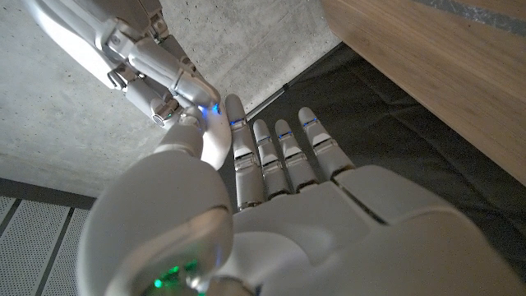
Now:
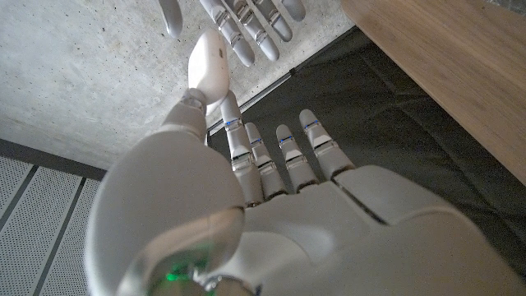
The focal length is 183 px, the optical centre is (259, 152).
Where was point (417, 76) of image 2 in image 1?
[407, 86]
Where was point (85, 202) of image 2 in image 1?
[73, 234]
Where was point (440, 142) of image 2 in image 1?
[437, 147]
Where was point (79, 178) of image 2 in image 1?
[66, 208]
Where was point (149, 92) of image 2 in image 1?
[143, 114]
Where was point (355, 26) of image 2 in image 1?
[342, 42]
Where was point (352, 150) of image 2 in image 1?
[352, 160]
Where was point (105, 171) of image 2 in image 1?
[95, 198]
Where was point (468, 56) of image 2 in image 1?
[457, 67]
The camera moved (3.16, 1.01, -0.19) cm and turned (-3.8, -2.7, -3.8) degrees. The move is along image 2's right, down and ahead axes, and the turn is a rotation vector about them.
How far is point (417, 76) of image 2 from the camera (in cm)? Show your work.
Same point in image 1: (407, 86)
Lens distortion: small, but non-square pixels can throw off triangulation
Estimated depth ≈ 45.3 cm
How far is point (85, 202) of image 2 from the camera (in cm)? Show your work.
Same point in image 1: (73, 234)
Lens distortion: small, but non-square pixels can throw off triangulation
Estimated depth ≈ 105.2 cm
